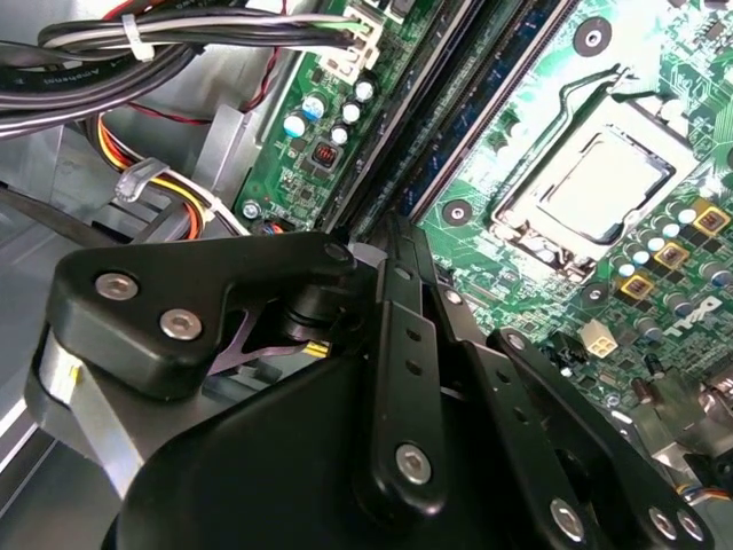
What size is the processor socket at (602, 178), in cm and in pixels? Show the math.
Actual span ≈ 6.6 cm
Opposite edges: (542, 260), (650, 113)
Span in pixels = sqrt((650 - 542)^2 + (260 - 113)^2) = 182 px
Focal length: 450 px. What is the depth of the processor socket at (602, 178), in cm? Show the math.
Depth = focal length * actual span / span in pixels = 450 * 6.6 / 182 = 16.3 cm
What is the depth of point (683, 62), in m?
0.149
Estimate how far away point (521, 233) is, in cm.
18.5
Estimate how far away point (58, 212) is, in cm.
12.6
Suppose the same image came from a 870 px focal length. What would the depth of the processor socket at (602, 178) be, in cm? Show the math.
Depth = focal length * actual span / span in pixels = 870 * 6.6 / 182 = 31.5 cm
